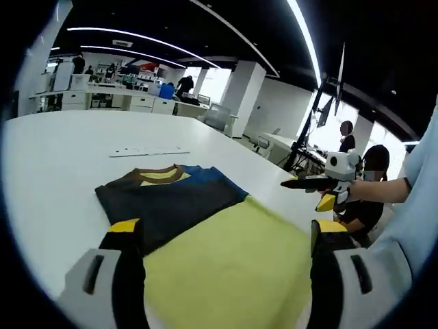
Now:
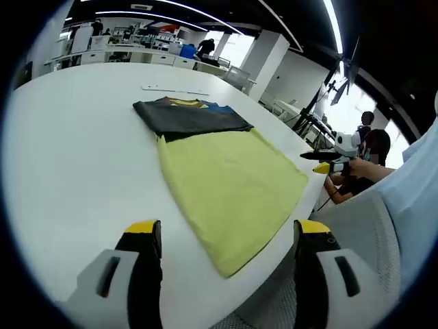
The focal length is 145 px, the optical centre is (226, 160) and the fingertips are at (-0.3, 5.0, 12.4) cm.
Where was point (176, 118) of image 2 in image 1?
[151, 214]
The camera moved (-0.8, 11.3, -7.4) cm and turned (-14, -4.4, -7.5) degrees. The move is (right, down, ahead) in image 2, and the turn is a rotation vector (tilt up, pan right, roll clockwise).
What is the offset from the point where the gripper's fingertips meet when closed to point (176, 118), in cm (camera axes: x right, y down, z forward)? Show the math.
Match in image 1: (151, 214)
Lens distortion: too large to triangulate
Depth by eye: about 30.7 cm
Right of the camera: about -11.2 cm
Down from the camera: about -9.4 cm
From the fingertips = (right, down, depth) - fingertips = (-11.2, -9.4, 30.7) - (-0.3, 5.0, 12.4) = (-10.9, -14.4, 18.3) cm
Between the fingers? no
